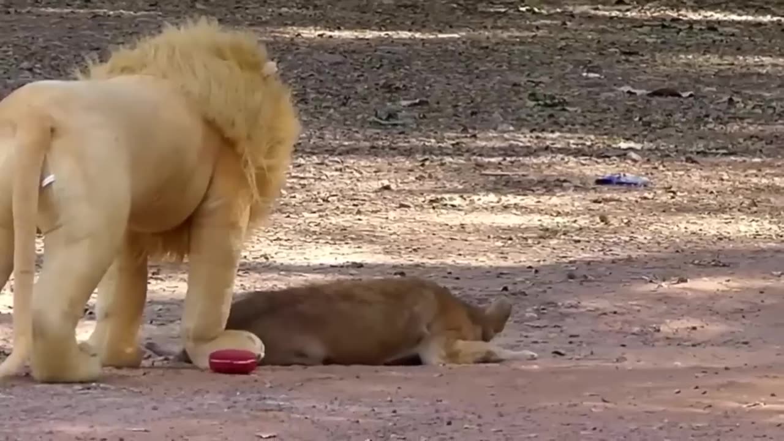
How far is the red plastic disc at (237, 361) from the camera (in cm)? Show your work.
Opposite edges: (208, 360), (259, 361)
Physical size ≈ 18.8 cm
Apparent size = sqrt((259 - 208)^2 + (361 - 360)^2) = 51 px
Focal length ≈ 3400 px
Distance from the camera = focal length * physical size / apparent size = 3400 * 18.8 / 51 = 1253.3 cm
